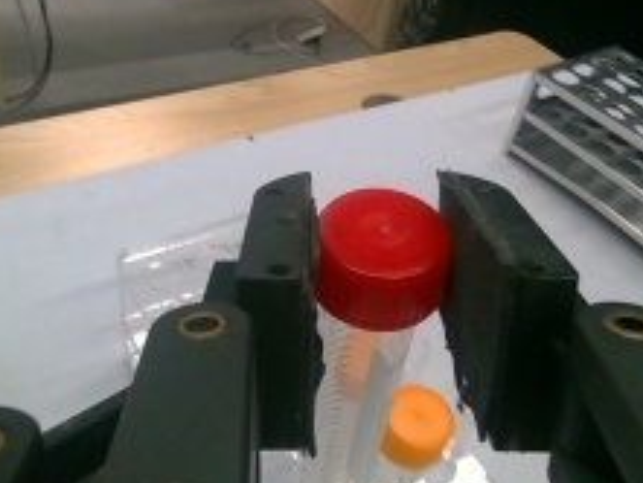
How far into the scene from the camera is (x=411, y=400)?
0.179m

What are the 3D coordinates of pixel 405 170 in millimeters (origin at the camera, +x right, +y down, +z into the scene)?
(61, -52, 458)

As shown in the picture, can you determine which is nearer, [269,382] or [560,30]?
[269,382]

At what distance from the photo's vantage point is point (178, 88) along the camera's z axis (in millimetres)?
1712

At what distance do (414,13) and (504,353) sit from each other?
2.016 meters

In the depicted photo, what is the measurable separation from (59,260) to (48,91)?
1446 mm

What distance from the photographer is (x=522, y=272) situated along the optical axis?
3.04 inches

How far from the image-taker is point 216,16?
206.9 cm

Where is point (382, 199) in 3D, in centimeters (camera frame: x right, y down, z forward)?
(1.0, -0.7, 10.7)

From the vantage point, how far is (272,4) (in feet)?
7.197

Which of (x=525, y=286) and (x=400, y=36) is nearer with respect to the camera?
(x=525, y=286)

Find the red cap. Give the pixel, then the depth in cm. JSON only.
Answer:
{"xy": [385, 257], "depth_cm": 9.6}

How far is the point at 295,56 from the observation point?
1.943m

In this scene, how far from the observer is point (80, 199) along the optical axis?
388 millimetres

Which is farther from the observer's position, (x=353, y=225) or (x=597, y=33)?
(x=597, y=33)

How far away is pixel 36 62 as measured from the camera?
1700mm

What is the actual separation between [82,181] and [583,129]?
0.346 meters

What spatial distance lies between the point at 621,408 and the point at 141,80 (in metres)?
1.799
